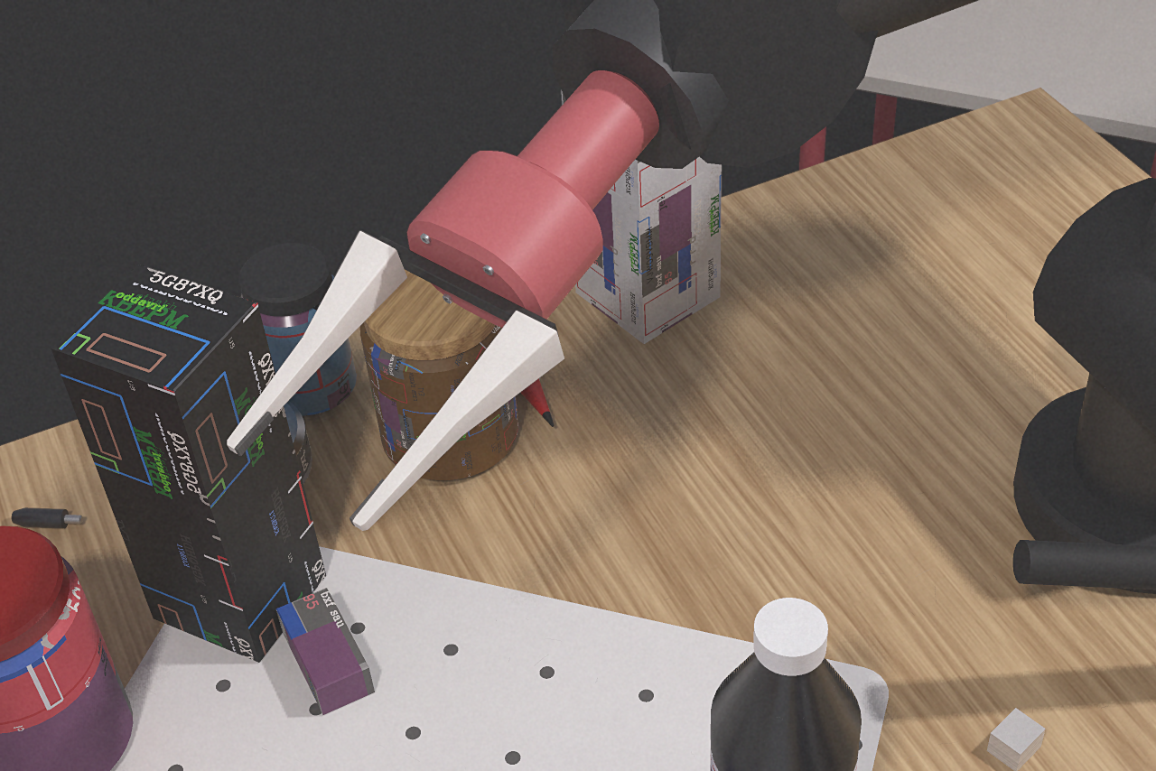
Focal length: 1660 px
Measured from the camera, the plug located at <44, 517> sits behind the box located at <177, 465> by 181 millimeters.
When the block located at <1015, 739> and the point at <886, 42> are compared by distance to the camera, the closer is the block located at <1015, 739>.
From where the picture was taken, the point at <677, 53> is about 714 millimeters away.
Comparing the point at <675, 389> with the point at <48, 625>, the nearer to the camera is the point at <48, 625>.
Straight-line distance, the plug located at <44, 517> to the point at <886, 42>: 1134 millimeters.
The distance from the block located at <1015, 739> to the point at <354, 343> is 510 millimeters.
